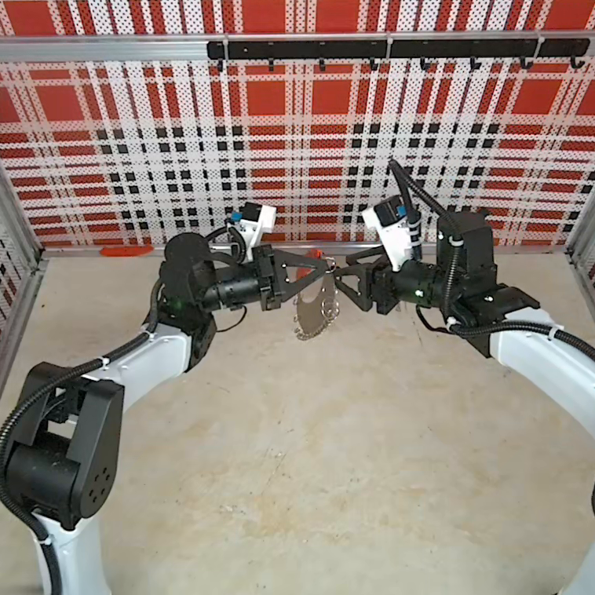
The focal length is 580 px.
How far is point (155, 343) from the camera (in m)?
0.66
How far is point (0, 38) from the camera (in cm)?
92.8
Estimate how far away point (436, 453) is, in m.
0.95
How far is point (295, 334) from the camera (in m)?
0.94
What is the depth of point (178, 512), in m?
0.88
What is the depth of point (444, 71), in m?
0.99
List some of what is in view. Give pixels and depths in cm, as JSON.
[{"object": "black hook rail", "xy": [527, 49], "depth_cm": 90.5}]
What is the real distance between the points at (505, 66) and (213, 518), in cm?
88.0
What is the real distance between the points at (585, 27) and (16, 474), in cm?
102.0
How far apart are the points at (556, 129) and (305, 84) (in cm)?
47.7
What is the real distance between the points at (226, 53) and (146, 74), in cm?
16.0
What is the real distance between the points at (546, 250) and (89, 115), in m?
0.99
